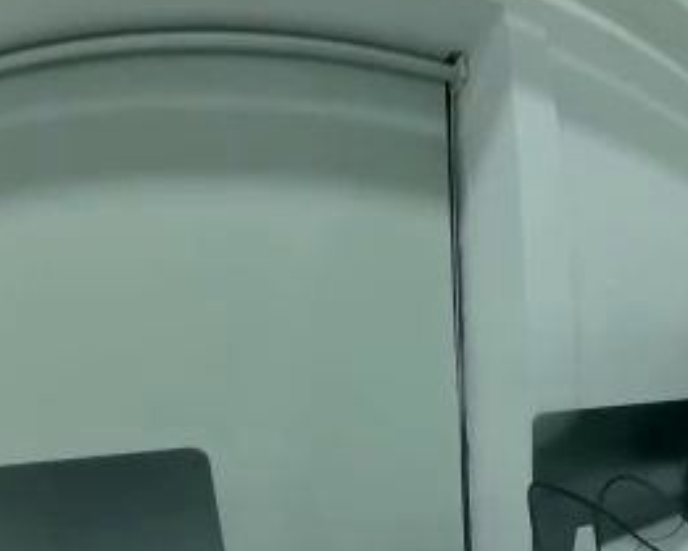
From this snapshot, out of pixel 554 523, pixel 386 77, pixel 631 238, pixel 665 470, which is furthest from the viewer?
pixel 386 77

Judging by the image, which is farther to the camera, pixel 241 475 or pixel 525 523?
pixel 241 475

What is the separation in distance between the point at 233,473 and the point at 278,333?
0.256 metres

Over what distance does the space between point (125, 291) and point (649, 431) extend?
944 millimetres

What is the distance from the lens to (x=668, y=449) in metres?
0.510

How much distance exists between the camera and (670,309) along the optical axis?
0.678m

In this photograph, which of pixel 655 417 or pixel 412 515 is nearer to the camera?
pixel 655 417

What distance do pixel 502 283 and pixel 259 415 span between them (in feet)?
1.582

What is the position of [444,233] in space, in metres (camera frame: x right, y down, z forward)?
(0.199, -0.092, 0.830)

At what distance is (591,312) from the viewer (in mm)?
629

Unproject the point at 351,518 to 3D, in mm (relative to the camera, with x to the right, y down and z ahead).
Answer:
(-8, 442, 658)

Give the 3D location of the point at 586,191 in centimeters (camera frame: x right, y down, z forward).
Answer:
(44.0, -19.0, 69.3)

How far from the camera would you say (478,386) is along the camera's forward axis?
2.320ft

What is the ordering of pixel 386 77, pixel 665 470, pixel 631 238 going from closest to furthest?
pixel 665 470 → pixel 631 238 → pixel 386 77

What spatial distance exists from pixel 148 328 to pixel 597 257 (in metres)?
0.803

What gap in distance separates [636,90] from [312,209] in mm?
787

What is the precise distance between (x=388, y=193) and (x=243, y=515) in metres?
0.661

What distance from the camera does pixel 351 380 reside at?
0.726 meters

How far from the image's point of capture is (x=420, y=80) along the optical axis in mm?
904

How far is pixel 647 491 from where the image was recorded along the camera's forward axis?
48.2cm

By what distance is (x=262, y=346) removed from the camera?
71.7cm

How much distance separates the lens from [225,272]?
739 mm

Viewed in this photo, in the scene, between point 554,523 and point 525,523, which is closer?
point 554,523
